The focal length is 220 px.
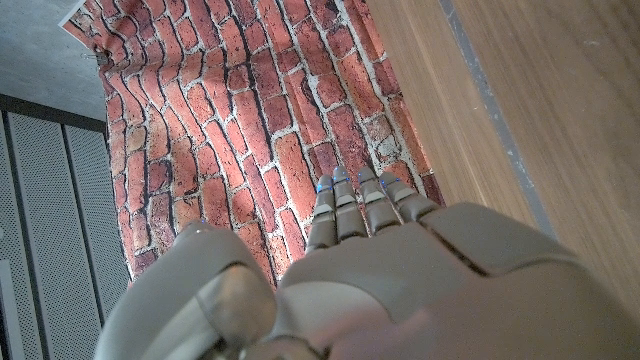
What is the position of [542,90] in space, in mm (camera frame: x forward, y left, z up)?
(173, -177, 68)

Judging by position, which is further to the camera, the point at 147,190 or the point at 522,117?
the point at 147,190

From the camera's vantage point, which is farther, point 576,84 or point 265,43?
point 265,43

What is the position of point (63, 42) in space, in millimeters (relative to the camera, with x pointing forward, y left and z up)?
(904, 1021, 535)

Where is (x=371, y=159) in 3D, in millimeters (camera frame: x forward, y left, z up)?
(485, -123, 53)

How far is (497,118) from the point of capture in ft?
0.766

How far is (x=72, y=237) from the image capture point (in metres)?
1.050

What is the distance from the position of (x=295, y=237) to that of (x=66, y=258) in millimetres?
1206

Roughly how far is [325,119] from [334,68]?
0.134 metres

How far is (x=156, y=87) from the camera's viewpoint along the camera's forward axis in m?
0.663

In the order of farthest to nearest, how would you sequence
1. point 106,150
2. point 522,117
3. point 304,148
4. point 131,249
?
point 106,150 > point 131,249 > point 304,148 > point 522,117

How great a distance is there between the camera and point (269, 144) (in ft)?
1.717

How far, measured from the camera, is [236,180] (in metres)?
0.615

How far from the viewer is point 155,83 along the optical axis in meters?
0.664

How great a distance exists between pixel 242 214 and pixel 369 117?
1.280 feet

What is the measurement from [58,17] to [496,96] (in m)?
1.367

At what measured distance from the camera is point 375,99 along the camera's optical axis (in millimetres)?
518

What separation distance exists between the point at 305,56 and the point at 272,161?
272 millimetres

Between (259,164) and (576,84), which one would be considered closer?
(576,84)

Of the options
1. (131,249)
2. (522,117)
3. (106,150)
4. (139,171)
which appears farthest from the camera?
(106,150)

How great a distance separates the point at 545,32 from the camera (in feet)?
0.511

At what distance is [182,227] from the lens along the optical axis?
0.563 m

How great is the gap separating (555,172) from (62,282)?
157.3 centimetres
